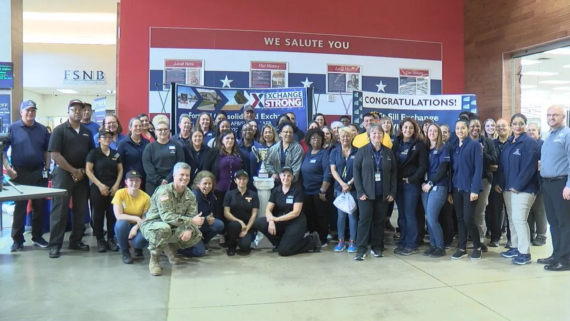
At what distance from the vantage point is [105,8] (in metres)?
10.9

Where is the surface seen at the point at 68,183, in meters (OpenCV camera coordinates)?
(-2.46, 0.26, 4.68)

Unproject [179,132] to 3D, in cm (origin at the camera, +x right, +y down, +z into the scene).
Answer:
(-154, -40, 607)

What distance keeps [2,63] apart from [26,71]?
322 inches

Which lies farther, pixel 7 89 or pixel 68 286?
pixel 7 89

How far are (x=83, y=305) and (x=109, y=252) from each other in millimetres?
1645

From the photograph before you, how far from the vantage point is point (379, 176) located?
4598 millimetres

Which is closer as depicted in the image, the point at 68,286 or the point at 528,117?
the point at 68,286

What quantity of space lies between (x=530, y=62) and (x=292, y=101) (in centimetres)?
550

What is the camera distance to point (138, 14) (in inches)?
310

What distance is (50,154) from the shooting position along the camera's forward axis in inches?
198

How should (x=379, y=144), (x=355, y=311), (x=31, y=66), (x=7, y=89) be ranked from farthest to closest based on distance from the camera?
(x=31, y=66)
(x=7, y=89)
(x=379, y=144)
(x=355, y=311)

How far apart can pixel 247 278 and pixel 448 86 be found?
7250mm

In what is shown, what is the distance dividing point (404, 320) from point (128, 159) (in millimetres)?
3528

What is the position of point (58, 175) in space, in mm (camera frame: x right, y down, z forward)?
(-2555, 171, 4656)

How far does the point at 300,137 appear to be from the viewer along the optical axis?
240 inches

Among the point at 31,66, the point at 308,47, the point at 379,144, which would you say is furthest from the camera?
the point at 31,66

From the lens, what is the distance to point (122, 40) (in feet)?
25.6

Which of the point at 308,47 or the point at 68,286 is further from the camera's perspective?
the point at 308,47

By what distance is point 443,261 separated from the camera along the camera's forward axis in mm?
4535

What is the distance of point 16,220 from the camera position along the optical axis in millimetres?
4848

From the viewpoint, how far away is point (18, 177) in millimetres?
4812

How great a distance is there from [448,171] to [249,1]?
18.2 ft
